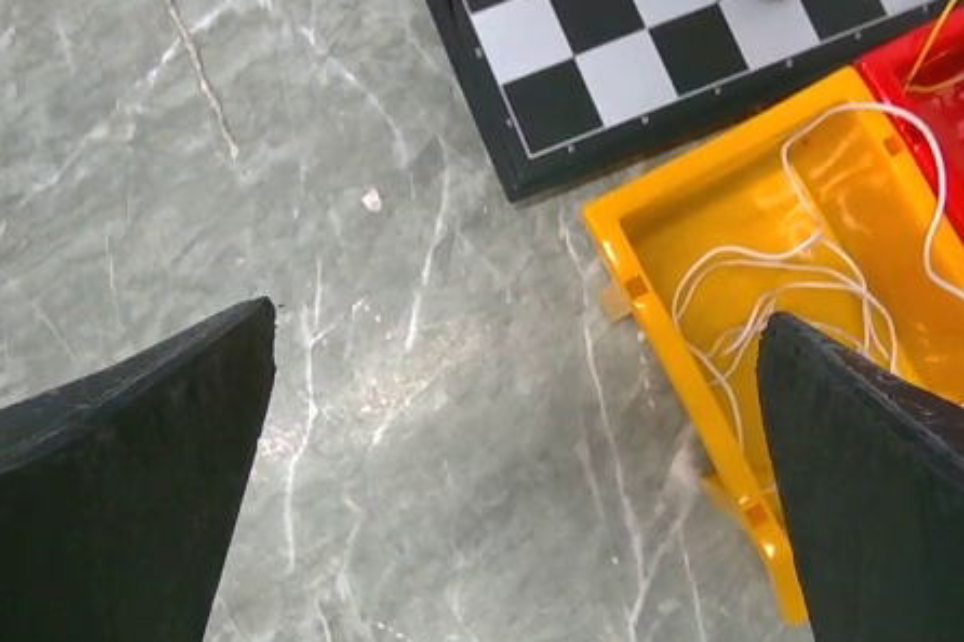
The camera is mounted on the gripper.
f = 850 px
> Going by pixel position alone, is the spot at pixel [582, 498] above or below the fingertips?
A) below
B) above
A)
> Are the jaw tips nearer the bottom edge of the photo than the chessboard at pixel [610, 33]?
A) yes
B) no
A)
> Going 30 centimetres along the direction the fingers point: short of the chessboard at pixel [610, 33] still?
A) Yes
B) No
B)
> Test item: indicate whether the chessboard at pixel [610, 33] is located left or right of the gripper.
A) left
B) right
B)
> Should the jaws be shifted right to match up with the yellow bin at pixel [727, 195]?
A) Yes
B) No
A)
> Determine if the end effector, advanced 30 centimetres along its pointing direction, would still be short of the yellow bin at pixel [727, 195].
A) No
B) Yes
A)
